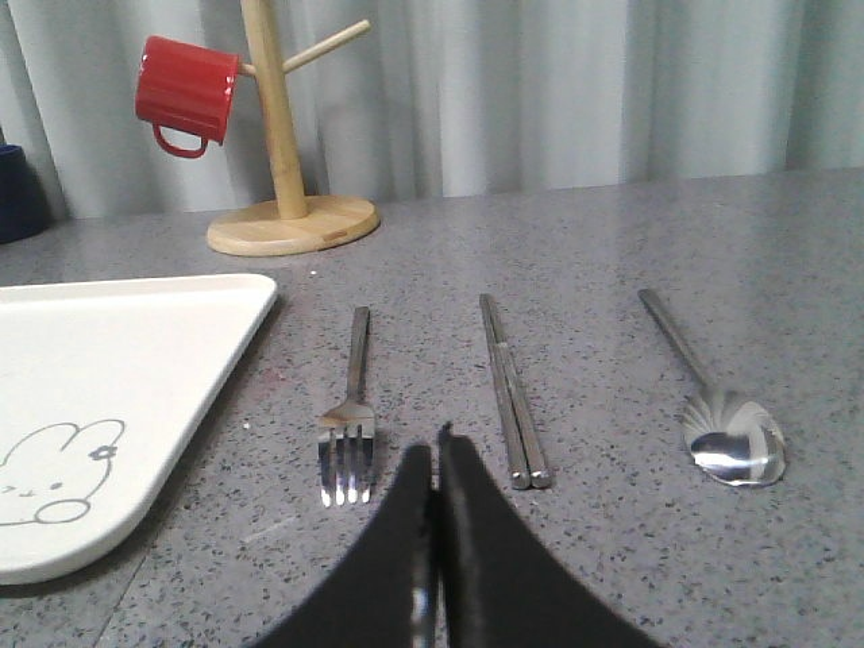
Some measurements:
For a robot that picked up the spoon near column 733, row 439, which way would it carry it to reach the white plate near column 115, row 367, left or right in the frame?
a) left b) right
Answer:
a) left
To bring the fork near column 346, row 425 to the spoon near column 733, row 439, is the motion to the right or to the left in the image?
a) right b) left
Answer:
a) right
